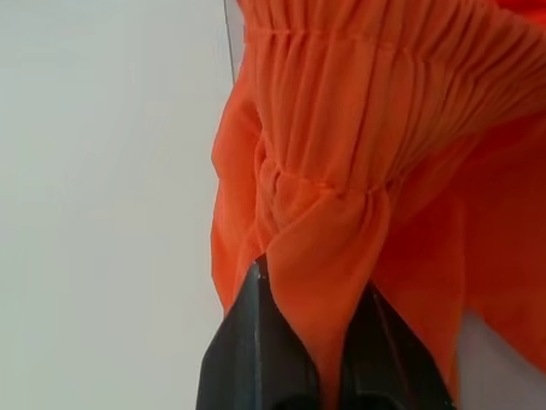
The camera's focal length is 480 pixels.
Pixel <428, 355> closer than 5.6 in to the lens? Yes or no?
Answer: yes
